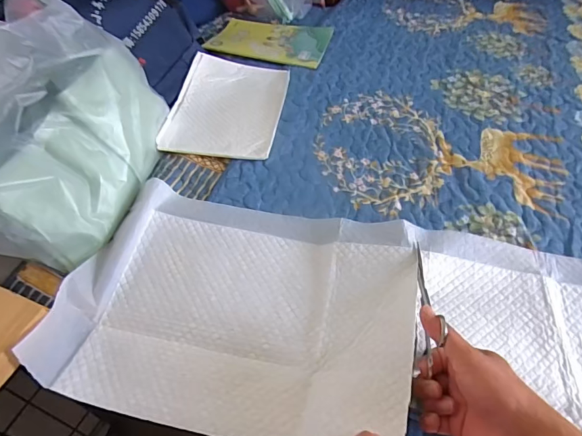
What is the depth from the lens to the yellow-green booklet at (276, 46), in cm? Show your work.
Opposite edges: (210, 38), (327, 48)
Physical size across the line of sight ≈ 26.9 cm
Size in pixels = sqrt((327 - 210)^2 + (48 - 38)^2) = 117 px
Focal length ≈ 410 px
Depth = focal length * physical size / size in pixels = 410 * 26.9 / 117 = 94.3 cm
